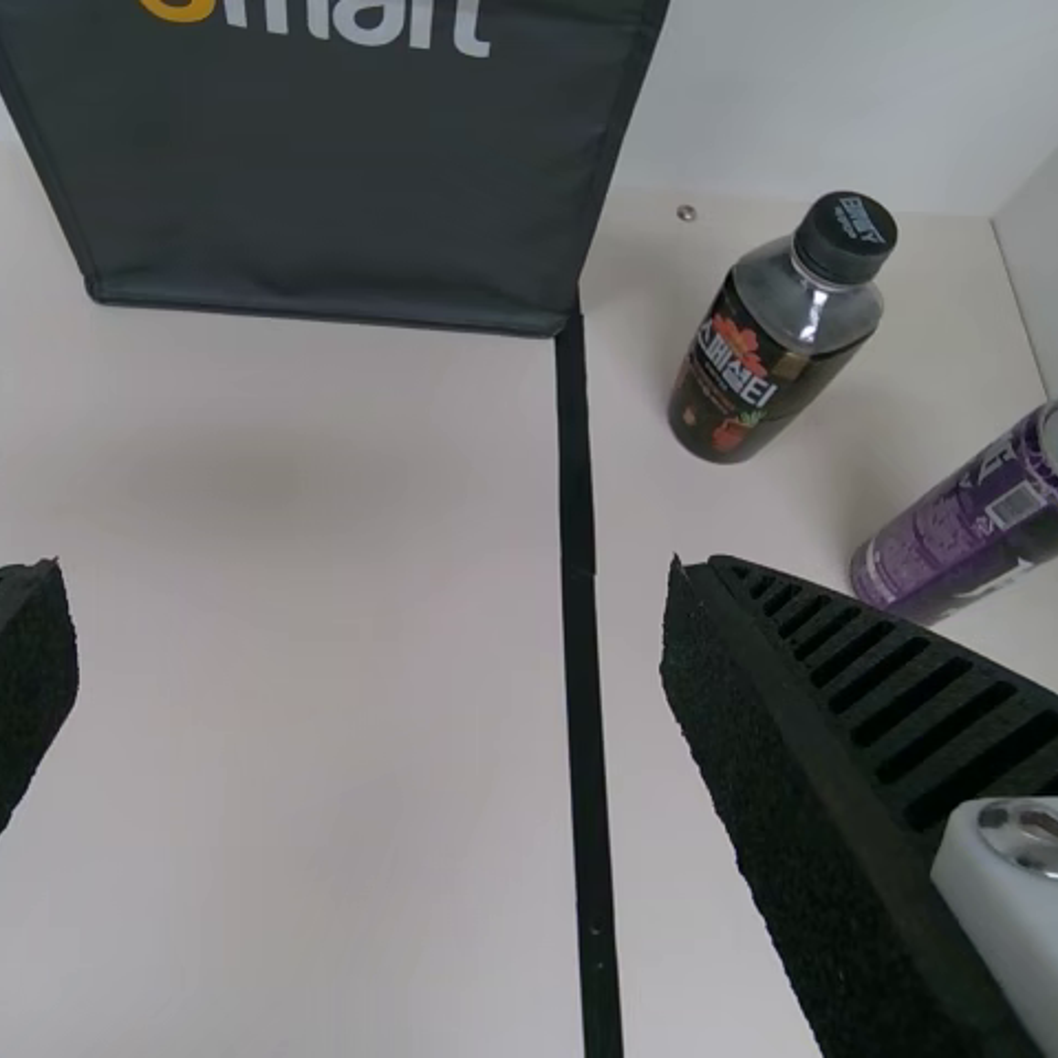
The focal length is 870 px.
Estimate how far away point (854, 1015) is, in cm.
6.6
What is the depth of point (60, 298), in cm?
52.8
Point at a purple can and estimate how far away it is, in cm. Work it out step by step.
Position in the image: (981, 519)
Opposite edges: (972, 458), (1030, 569)
Apparent span = √((1030 − 972)² + (569 − 458)²) = 125 px
True span ≈ 5.6 cm
Depth = focal length × true span / apparent span = 870 × 5.6 / 125 = 39.0 cm
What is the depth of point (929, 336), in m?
0.570
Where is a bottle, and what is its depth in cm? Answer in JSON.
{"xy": [781, 329], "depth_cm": 40.8}
